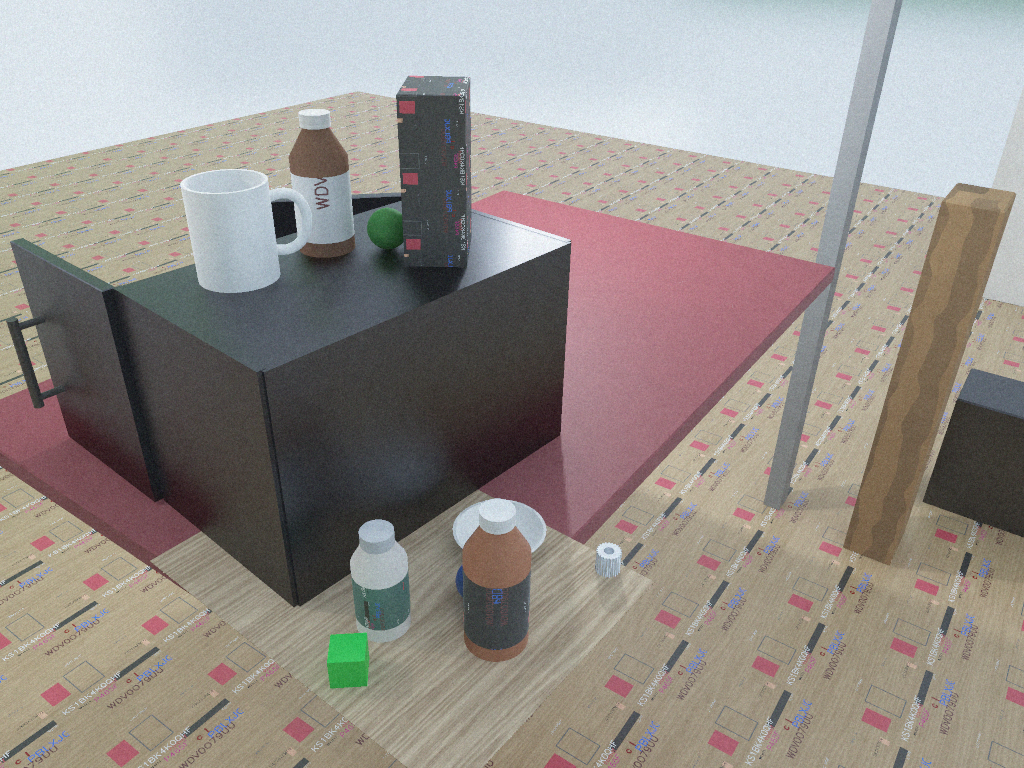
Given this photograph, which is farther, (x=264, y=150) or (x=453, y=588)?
(x=264, y=150)

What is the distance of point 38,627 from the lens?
5.903 ft

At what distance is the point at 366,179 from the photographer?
4637 millimetres

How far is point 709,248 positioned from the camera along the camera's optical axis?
1598 millimetres

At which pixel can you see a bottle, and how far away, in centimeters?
(322, 186), 82.1 centimeters

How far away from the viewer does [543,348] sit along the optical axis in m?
0.94

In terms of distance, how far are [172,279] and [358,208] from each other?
29.3 cm

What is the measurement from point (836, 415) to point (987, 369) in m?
0.70

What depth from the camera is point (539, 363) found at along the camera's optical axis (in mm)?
944

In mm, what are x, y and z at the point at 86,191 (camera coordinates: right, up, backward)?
(-2230, 1009, -4369)

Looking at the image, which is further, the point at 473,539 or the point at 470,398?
the point at 470,398

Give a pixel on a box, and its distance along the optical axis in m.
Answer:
[435,170], 0.790 m

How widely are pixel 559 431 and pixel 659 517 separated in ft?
3.95

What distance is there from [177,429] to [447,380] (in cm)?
26.5

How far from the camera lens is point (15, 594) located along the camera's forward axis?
6.174 feet

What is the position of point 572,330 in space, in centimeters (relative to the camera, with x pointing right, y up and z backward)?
(9.3, 8.3, -128.7)

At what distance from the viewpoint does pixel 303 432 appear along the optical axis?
0.71m

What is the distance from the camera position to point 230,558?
2.739ft
